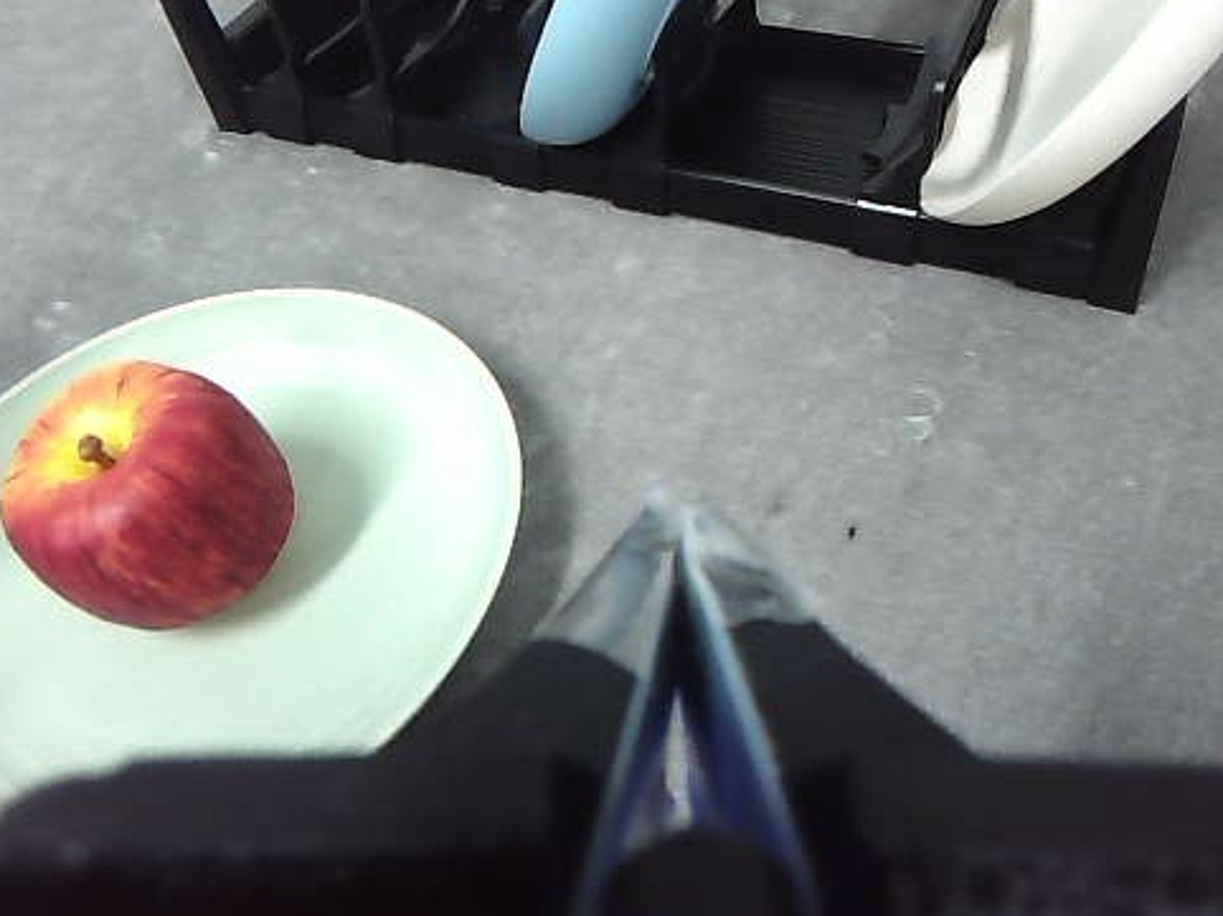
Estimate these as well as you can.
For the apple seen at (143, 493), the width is 74 millimetres.
